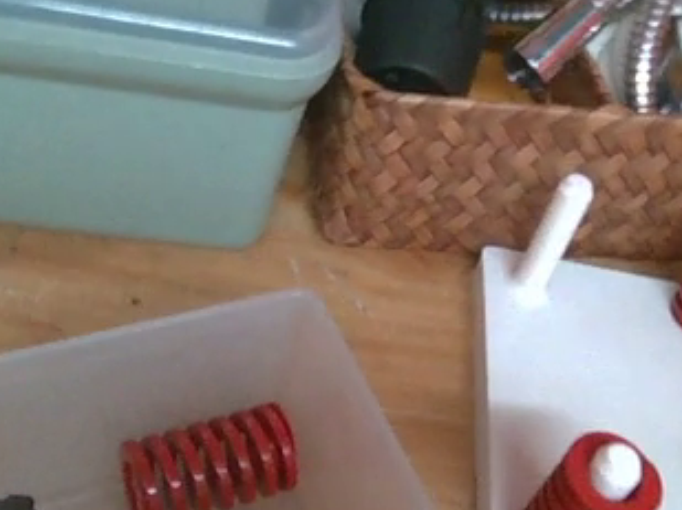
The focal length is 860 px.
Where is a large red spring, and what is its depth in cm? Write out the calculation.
Position in the image: (208, 466)
Endpoints: (127, 490), (294, 446)
Size in pixels = √((294 - 127)² + (490 - 446)²) = 173 px
Physical size ≈ 5.2 cm
Distance from the camera = focal length · physical size / size in pixels = 860 · 5.2 / 173 = 25.8 cm
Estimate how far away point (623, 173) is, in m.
0.364
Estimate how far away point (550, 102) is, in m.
0.387
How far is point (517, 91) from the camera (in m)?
0.410
